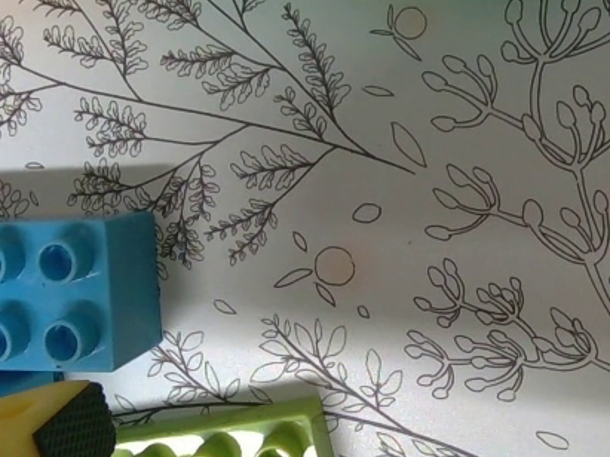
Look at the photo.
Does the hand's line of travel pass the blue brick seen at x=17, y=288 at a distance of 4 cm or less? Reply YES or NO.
NO.
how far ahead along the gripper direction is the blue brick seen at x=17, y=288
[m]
0.030 m.
